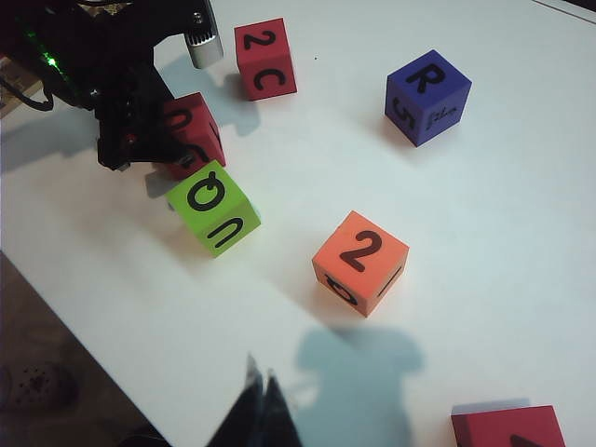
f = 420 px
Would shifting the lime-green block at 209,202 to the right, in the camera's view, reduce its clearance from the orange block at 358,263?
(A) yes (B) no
(A)

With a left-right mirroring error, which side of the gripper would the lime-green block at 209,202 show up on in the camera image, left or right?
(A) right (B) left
(A)

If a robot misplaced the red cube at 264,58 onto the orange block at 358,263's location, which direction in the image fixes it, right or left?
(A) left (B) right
(A)

